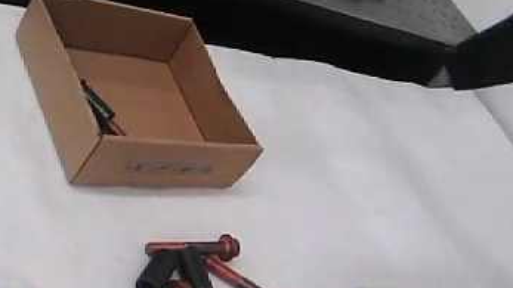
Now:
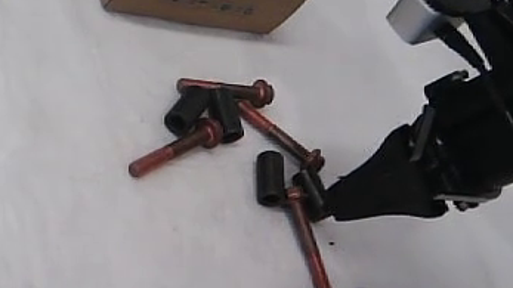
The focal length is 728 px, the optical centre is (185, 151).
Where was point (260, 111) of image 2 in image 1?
[228, 264]
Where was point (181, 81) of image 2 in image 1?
[148, 246]
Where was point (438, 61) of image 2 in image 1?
[397, 191]
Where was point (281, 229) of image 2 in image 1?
out of view
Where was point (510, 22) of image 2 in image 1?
moved
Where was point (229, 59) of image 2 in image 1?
[194, 217]
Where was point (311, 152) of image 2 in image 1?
out of view
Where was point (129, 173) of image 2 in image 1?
out of view
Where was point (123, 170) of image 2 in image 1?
out of view
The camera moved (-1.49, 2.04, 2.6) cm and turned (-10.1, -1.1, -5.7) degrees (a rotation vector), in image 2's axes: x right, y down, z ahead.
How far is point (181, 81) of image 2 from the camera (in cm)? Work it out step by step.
Match in image 1: (148, 246)
Lens distortion: small
Corrected for the turn = (148, 246) rotated by (10.1, 1.1, 5.7) degrees = (159, 114)
Shift in y = 114 - 81 = 33 px
Pixels from centre = 114 - 151 = -37 px
Depth = (focal length · move down - pixels from centre · move ahead) / shift = (728 · 2.04 - (-37) · 2.6) / 33 = (1485.12 - (-96.2)) / 33 = 1581.32 / 33 = 47.9 cm
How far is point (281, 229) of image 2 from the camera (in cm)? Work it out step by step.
Match in image 1: out of view, so can't triangulate
Depth ≈ 48.4 cm
